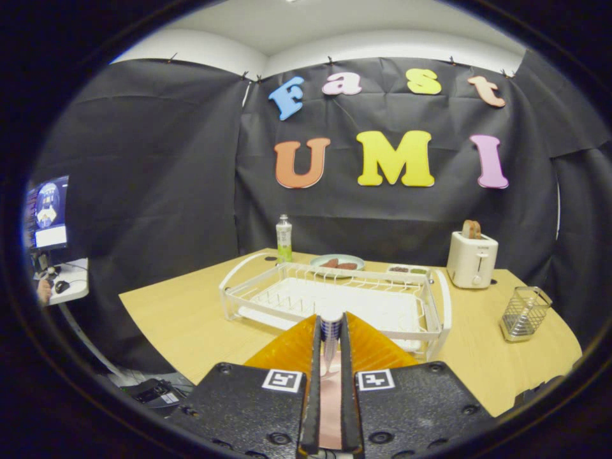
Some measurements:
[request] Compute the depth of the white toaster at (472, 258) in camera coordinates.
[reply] Seen from the camera, the white toaster at (472, 258) lies at a depth of 43.5 centimeters.
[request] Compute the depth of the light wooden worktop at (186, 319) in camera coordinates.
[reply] Seen from the camera, the light wooden worktop at (186, 319) lies at a depth of 36.4 centimeters.
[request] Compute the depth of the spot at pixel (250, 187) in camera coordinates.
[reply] Seen from the camera, the spot at pixel (250, 187) lies at a depth of 108.0 centimeters.
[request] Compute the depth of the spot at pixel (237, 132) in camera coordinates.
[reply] Seen from the camera, the spot at pixel (237, 132) lies at a depth of 108.8 centimeters.
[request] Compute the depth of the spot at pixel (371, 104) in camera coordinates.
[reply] Seen from the camera, the spot at pixel (371, 104) lies at a depth of 82.8 centimeters.
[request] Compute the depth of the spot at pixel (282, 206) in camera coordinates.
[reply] Seen from the camera, the spot at pixel (282, 206) lies at a depth of 105.8 centimeters.
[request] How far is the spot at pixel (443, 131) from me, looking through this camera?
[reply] Looking through the camera, the spot at pixel (443, 131) is about 68.9 centimeters away.
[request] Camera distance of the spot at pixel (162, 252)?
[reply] The range from the camera to the spot at pixel (162, 252) is 78.4 centimeters.
